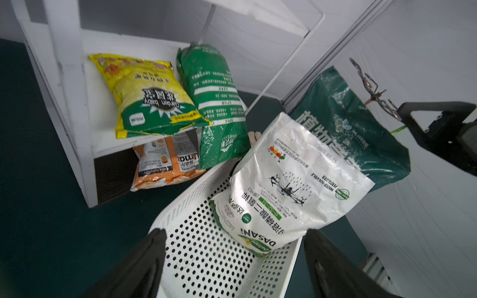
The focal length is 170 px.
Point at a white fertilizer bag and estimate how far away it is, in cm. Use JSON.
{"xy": [297, 187], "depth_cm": 28.1}
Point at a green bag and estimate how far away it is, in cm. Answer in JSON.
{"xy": [332, 113], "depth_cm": 29.0}
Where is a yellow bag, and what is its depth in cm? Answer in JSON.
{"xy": [156, 110], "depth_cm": 19.7}
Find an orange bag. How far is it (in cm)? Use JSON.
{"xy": [168, 165], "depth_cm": 31.2}
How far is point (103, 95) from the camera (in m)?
0.213
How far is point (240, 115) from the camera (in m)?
0.303
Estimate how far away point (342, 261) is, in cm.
6.8
